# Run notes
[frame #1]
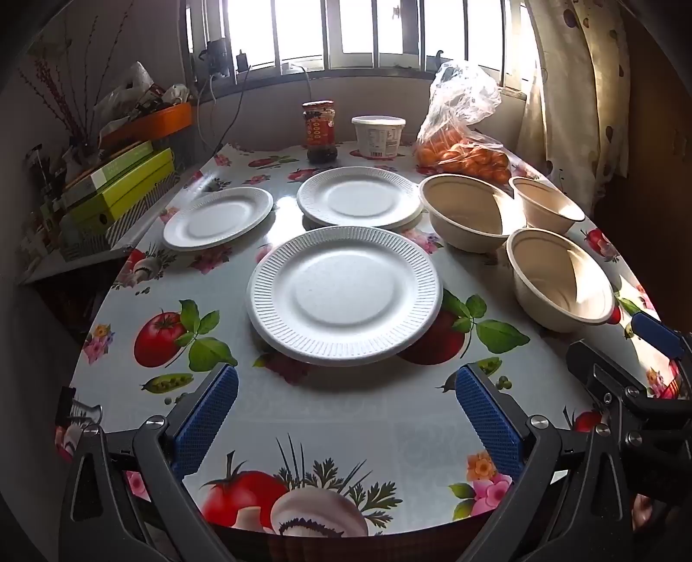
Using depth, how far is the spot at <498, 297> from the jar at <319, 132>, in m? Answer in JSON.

{"estimate_m": 0.456}

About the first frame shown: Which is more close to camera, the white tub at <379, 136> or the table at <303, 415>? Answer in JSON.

{"estimate": "table"}

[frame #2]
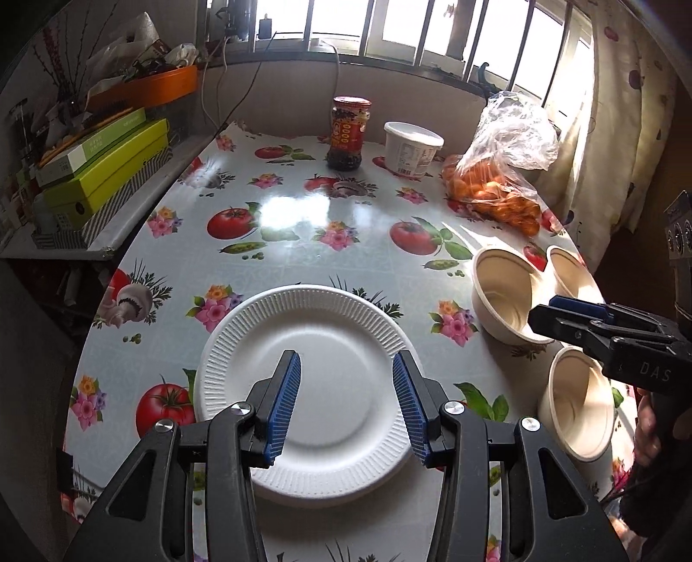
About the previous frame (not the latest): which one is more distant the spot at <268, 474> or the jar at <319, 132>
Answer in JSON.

{"estimate": "jar at <319, 132>"}

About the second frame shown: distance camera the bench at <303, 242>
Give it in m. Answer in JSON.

{"estimate_m": 0.316}

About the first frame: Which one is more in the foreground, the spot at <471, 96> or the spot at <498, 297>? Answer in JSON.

{"estimate": "spot at <498, 297>"}

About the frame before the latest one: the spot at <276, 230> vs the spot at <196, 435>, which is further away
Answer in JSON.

{"estimate": "spot at <276, 230>"}

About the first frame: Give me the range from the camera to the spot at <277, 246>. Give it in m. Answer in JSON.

{"estimate_m": 0.276}

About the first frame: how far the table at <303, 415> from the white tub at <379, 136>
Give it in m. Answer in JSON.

{"estimate_m": 0.529}

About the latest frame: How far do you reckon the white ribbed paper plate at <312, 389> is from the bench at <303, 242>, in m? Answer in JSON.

{"estimate_m": 0.180}

